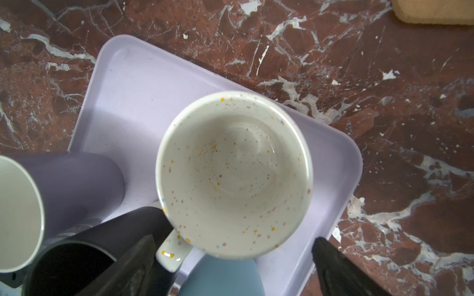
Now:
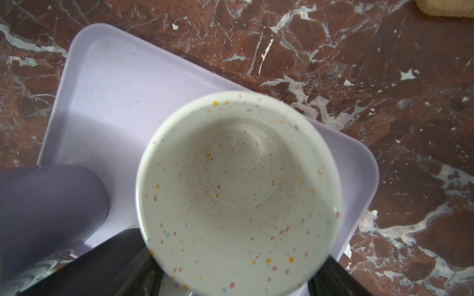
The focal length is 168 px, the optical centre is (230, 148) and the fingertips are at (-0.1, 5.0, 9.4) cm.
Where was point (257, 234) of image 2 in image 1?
[249, 214]
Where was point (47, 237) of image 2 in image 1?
[75, 209]
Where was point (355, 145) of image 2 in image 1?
[341, 137]
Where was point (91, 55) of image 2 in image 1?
[115, 61]
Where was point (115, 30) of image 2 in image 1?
[136, 39]
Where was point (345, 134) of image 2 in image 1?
[332, 127]
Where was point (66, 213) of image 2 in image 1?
[90, 191]
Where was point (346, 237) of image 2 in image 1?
[334, 221]
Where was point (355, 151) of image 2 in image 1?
[342, 142]
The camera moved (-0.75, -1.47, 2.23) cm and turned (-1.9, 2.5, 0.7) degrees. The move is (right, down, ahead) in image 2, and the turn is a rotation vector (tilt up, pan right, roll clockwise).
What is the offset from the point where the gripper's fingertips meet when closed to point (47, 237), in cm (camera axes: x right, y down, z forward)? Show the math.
In image 1: (75, 209)
Lens distortion: small
With the camera's turn undone = (75, 209) rotated by (1.9, -2.5, -0.7) degrees = (64, 207)
Disparity in y = 207 − 237 = -30 px
Pixels from centre = 207 − 148 = 59 px
Depth = (focal length × move down − pixels from centre × move ahead) ÷ disparity = (168 × (-1.47) − 59 × 2.23) ÷ (-30) = (-246.96 − 131.57) ÷ (-30) = -378.53 ÷ (-30) = 12.6 cm
Right of the camera ≈ -13.9 cm
Down from the camera ≈ 6.3 cm
From the fingertips = (right, down, depth) − fingertips = (-13.9, 6.3, 12.6) − (-0.1, 5.0, 9.4) = (-13.8, 1.3, 3.2) cm
Would closing now pinch that exact spot? no
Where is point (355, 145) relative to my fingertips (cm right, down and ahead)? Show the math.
In image 1: (341, 137)
Lens distortion: small
With the camera's turn undone = (341, 137) rotated by (1.9, -2.5, -0.7) degrees = (331, 130)
Disparity in x = 331 − 355 = -24 px
Pixels from centre = 331 − 230 = 101 px
Depth = (focal length × move right − pixels from centre × move ahead) ÷ disparity = (168 × (-0.75) − 101 × 2.23) ÷ (-24) = (-126 − 225.23) ÷ (-24) = -351.23 ÷ (-24) = 14.6 cm
Right of the camera = (x − centre x) × depth ÷ focal length = (355 − 230) × 14.6 ÷ 168 = 10.9 cm
Down from the camera = (y − centre y) × depth ÷ focal length = (145 − 148) × 14.6 ÷ 168 = -0.3 cm
From the fingertips = (right, down, depth) − fingertips = (10.9, -0.3, 14.6) − (-0.1, 5.0, 9.4) = (11.0, -5.3, 5.2) cm
Would closing now pinch that exact spot? no
